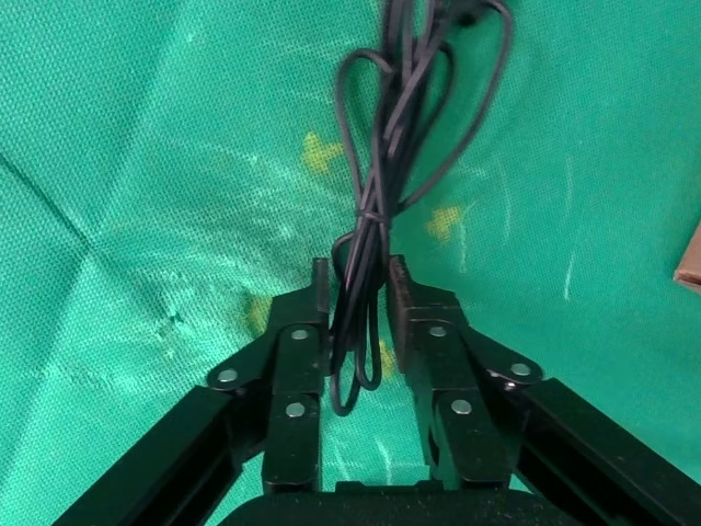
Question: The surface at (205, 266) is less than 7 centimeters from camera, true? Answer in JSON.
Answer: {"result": false}

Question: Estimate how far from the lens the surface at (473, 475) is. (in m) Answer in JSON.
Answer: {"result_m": 0.074}

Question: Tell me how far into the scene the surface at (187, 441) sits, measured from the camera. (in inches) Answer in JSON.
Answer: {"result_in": 3.1}

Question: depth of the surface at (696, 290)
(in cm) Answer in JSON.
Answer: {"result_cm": 22.9}

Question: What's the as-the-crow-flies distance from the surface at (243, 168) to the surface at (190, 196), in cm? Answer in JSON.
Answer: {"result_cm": 1.9}

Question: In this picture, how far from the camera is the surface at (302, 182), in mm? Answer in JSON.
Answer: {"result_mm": 159}

